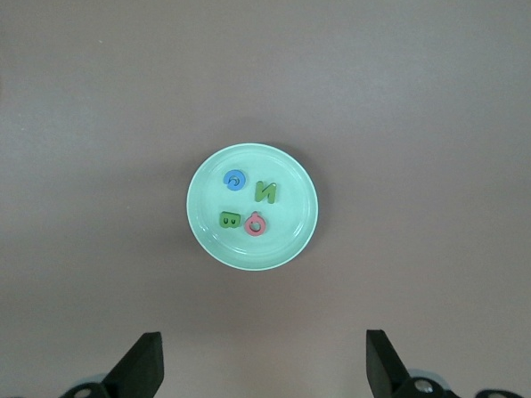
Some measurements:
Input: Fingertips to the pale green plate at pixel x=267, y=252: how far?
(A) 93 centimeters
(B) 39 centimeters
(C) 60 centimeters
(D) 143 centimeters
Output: B
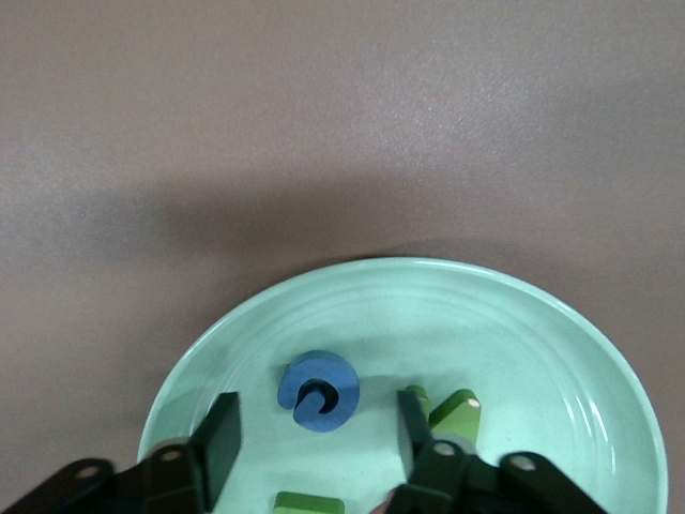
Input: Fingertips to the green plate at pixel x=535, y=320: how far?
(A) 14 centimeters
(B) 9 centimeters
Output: B
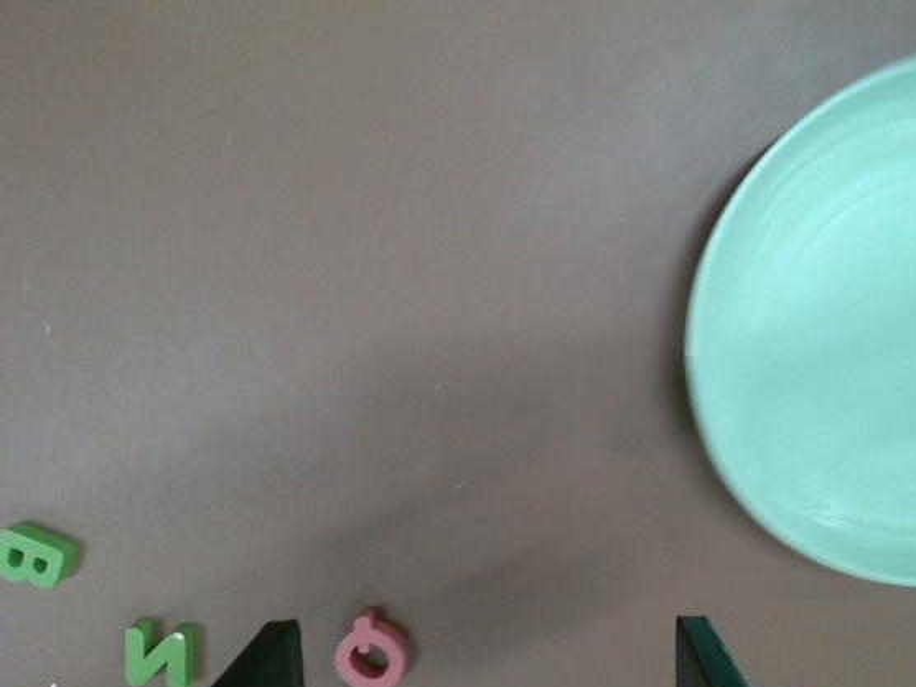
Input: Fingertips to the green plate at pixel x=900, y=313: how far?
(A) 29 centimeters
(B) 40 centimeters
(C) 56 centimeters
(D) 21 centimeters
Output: D
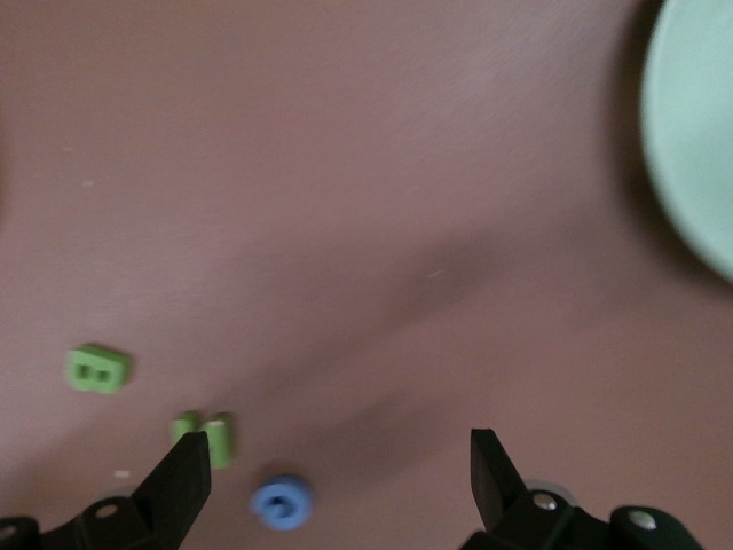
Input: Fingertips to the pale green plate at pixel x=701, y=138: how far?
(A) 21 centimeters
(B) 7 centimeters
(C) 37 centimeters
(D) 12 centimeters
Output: A
